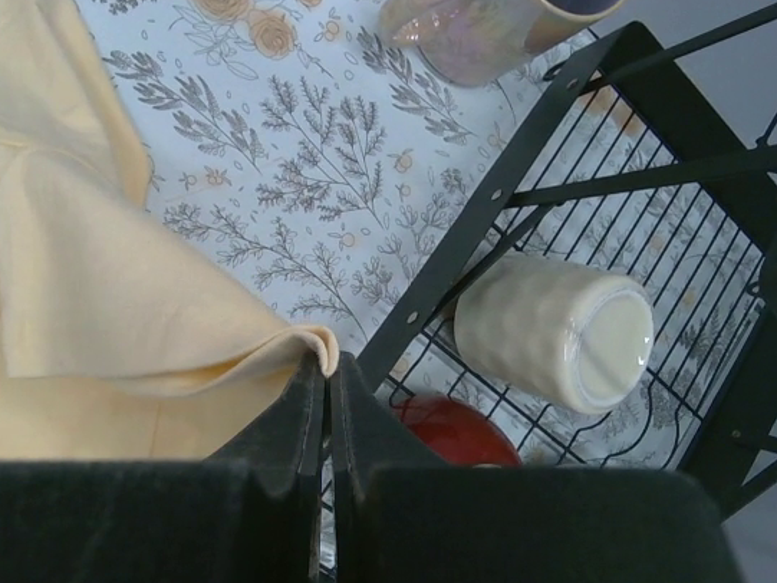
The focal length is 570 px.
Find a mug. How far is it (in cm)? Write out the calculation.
Location: (559, 329)
Edges: (457, 306), (647, 355)
Span in the image = sqrt((647 - 457)**2 + (355 - 306)**2) = 196 px
Physical span ~ 11.4 cm
Distance = focal length * physical span / span in the image = 570 * 11.4 / 196 = 33.2 cm
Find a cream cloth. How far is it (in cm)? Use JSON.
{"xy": [29, 282], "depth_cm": 24.0}
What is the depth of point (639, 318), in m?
0.320
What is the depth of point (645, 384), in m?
0.456
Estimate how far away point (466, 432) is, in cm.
33.3
